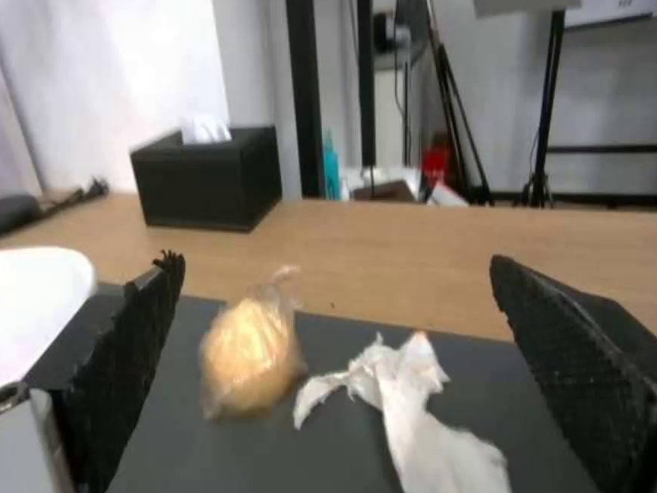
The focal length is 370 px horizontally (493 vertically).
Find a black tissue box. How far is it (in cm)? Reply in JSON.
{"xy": [203, 185], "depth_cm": 53.5}
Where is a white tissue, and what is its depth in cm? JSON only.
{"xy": [200, 128], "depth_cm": 57.3}
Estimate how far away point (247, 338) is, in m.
0.279
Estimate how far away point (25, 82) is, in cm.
76.6
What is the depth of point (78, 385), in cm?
7.2
